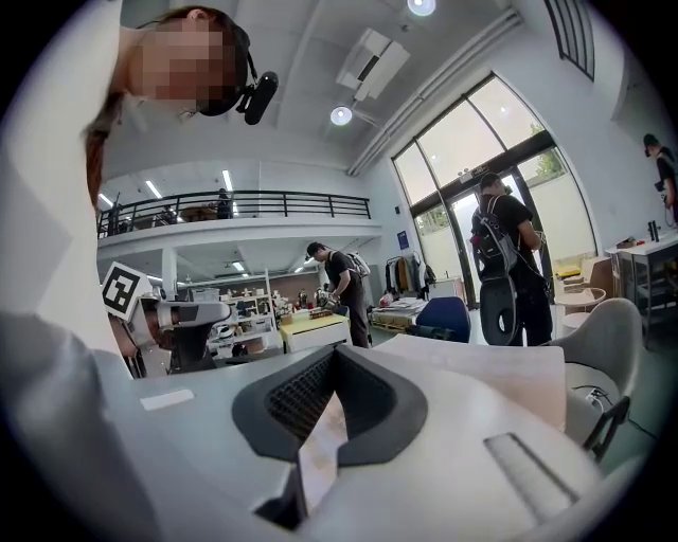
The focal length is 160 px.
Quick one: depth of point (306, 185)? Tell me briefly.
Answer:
The depth is 4.29 meters.
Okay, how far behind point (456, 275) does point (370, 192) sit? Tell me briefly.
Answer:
I'd say 1.80 meters.
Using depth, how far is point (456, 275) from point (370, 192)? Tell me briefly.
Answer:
Close to 3.58 meters.
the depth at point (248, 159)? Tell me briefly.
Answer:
Its depth is about 3.62 meters.
